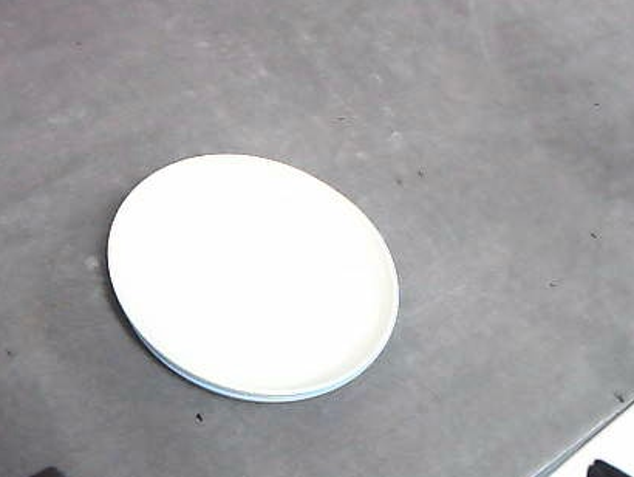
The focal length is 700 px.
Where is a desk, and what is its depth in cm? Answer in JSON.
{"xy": [517, 174], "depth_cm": 64.4}
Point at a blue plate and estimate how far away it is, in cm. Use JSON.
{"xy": [207, 384], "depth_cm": 45.5}
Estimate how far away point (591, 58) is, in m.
0.770
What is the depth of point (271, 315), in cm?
49.4
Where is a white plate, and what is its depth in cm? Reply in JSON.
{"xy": [251, 276], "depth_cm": 50.5}
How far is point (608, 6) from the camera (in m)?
0.835
